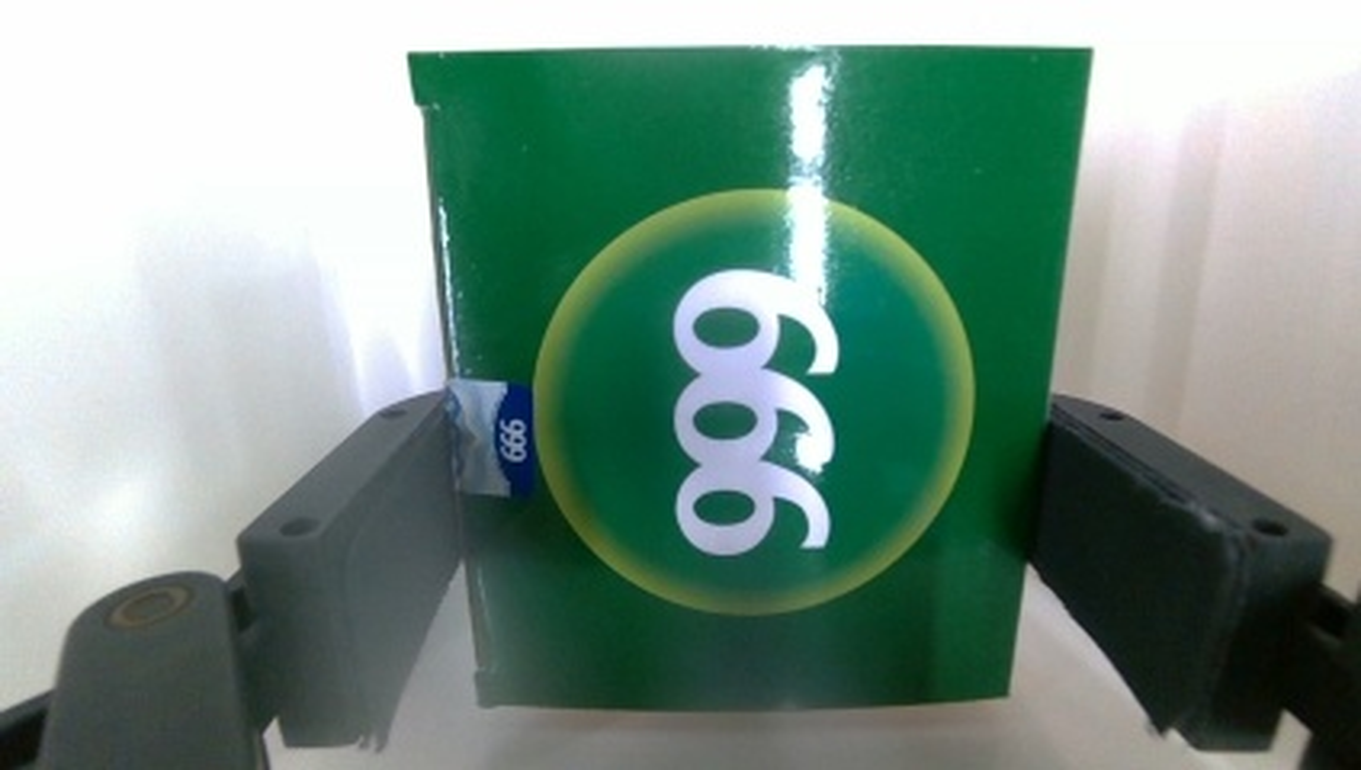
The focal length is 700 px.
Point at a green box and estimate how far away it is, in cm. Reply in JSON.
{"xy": [752, 226], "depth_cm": 7.4}
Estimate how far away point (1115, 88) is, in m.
0.147
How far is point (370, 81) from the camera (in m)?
0.152
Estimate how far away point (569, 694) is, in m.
0.087
